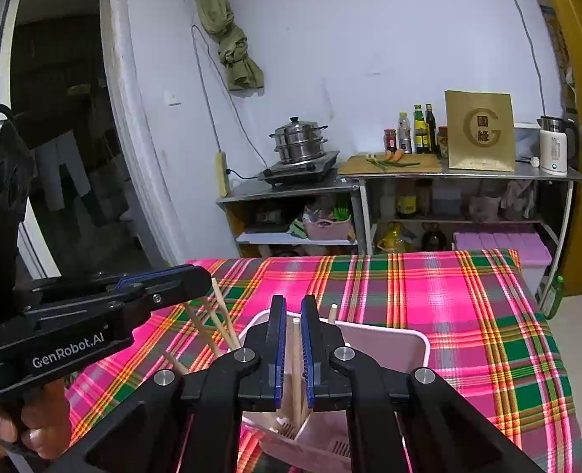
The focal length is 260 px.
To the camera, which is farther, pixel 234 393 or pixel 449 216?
pixel 449 216

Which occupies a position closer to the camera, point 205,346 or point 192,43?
point 205,346

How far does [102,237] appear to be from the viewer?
8.202ft

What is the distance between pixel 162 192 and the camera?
1.073 meters

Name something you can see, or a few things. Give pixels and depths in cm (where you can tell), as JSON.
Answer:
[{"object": "upright chopstick", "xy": [296, 373]}, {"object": "pink utensil holder", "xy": [381, 348], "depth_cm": 18.1}]

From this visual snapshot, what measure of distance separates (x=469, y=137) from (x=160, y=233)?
1424 millimetres

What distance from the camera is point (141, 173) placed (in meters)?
1.020

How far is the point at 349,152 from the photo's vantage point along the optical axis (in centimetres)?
141.4

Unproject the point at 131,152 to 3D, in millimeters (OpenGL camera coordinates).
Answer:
(-744, 394, -996)

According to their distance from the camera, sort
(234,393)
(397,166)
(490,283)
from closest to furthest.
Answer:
(234,393) → (490,283) → (397,166)

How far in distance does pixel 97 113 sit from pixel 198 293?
125.03 inches

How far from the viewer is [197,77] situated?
1.122m

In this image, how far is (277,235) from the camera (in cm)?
138.1

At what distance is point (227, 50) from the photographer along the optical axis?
1197 mm

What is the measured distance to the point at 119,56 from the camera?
0.764 m

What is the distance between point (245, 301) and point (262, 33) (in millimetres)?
1559

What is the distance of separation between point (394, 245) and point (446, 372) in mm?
1112

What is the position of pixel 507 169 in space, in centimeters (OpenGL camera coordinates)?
(84.8, 26.6, -72.6)
